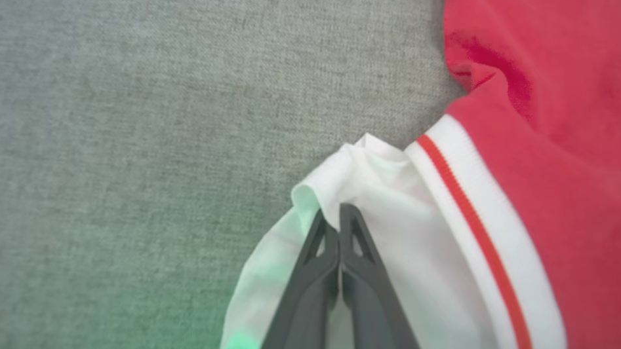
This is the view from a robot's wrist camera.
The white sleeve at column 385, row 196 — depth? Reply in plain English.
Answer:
The white sleeve at column 385, row 196 lies at roughly 9.1 cm from the camera.
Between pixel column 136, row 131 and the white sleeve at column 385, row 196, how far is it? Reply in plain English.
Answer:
The actual distance between the white sleeve at column 385, row 196 and pixel column 136, row 131 is close to 7.8 cm.
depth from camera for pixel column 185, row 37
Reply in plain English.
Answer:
Pixel column 185, row 37 lies at roughly 10.8 cm from the camera.
